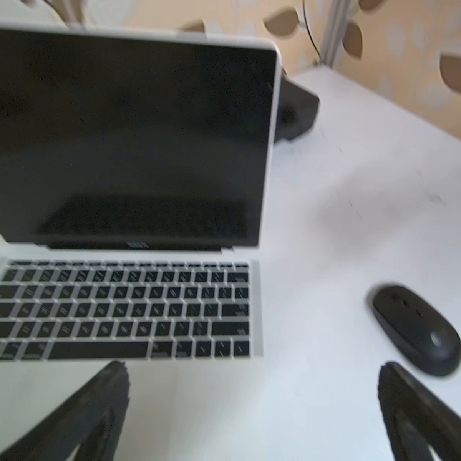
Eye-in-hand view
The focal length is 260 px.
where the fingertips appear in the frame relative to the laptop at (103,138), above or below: Below.
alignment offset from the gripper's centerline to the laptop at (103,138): Left: 5.2 in, then up: 2.1 in.
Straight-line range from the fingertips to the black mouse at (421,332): 9.4 in.
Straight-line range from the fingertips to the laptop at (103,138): 8.7 in.
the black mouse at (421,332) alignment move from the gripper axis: Right: 6.6 in, then down: 4.5 in.
